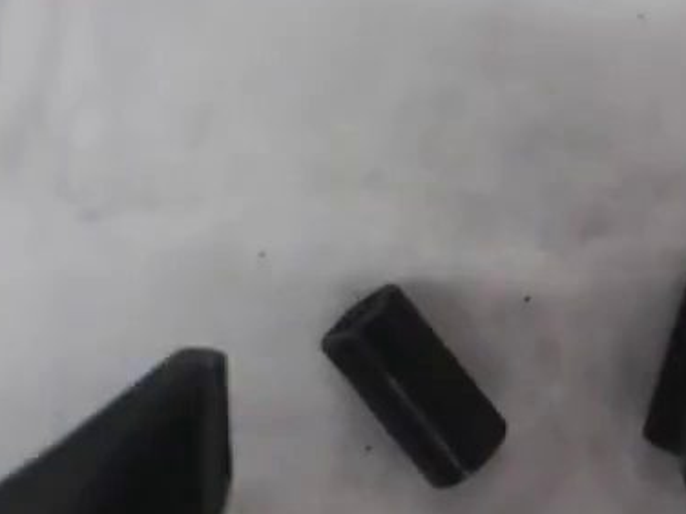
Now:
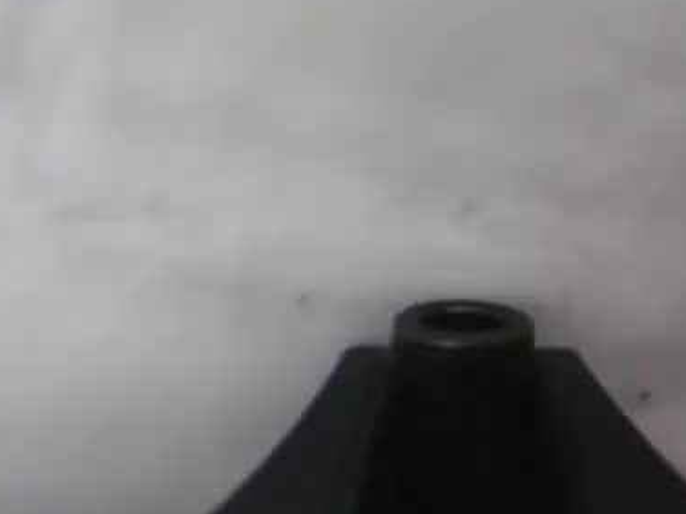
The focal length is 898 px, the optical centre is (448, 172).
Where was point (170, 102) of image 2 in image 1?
[185, 129]
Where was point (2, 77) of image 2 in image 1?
[72, 125]
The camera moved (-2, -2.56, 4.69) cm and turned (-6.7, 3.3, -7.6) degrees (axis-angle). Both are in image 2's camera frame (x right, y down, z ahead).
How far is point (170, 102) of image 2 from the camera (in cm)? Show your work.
In image 1: (185, 129)
Lens distortion: small
Corrected for the turn = (185, 129) rotated by (6.7, -3.3, 7.6) degrees = (139, -18)
Parallax in y = -18 - 102 = -120 px
Pixels from centre = -18 - 172 = -190 px
Depth = (focal length · move down - pixels from centre · move ahead) / parallax = (898 · (-2.56) - (-190) · 4.69) / (-120) = (-2298.88 - (-891.1)) / (-120) = -1407.78 / (-120) = 11.7 cm
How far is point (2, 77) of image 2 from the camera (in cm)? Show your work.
In image 1: (72, 125)
Lens distortion: small
Corrected for the turn = (72, 125) rotated by (6.7, -3.3, 7.6) degrees = (20, -39)
Parallax in y = -39 - 77 = -116 px
Pixels from centre = -39 - 172 = -211 px
Depth = (focal length · move down - pixels from centre · move ahead) / parallax = (898 · (-2.56) - (-211) · 4.69) / (-116) = (-2298.88 - (-989.59)) / (-116) = -1309.29 / (-116) = 11.3 cm
